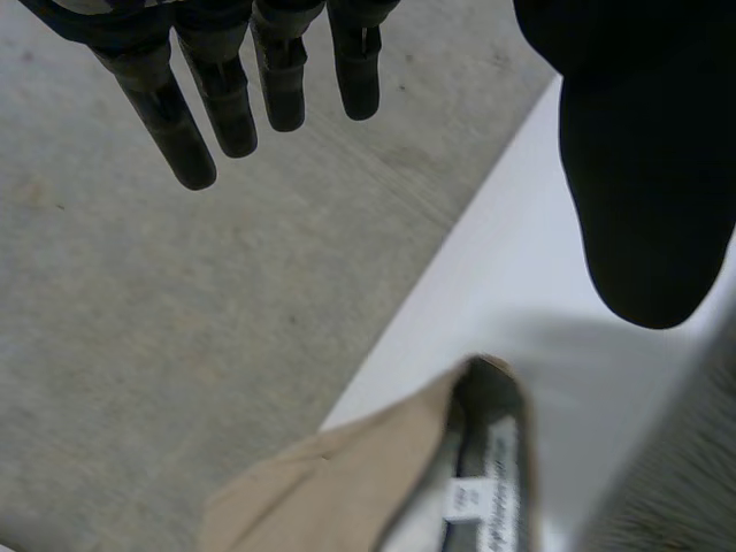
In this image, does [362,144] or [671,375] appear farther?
[362,144]

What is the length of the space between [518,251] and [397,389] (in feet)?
0.51

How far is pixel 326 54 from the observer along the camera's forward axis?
533 millimetres

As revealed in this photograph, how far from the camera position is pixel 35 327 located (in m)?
0.48

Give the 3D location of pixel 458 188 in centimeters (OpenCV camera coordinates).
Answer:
(11.3, -11.6, 57.1)

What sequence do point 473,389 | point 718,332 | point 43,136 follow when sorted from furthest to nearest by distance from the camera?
point 43,136, point 473,389, point 718,332

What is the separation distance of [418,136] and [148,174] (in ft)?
1.04

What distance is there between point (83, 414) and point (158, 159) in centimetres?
29.4

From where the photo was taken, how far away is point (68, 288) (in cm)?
48.5

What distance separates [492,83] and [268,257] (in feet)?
1.18

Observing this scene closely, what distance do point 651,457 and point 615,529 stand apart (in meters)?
0.03

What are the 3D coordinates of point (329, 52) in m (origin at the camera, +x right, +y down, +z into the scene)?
(-0.047, -0.270, 0.533)

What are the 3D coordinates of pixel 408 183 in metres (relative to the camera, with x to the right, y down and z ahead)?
(0.049, -0.119, 0.558)

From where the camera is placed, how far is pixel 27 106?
1.552 feet

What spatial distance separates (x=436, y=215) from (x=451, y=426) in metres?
0.36

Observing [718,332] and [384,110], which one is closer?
[718,332]

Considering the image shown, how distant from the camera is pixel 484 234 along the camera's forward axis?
1.470 feet

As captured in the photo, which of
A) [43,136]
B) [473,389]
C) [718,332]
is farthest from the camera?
[43,136]

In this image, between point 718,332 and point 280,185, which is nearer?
point 718,332

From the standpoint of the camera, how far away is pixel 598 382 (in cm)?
19.6

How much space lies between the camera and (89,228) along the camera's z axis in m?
0.49

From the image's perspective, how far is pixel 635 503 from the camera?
0.16 metres

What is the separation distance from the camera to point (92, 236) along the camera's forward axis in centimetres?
48.9
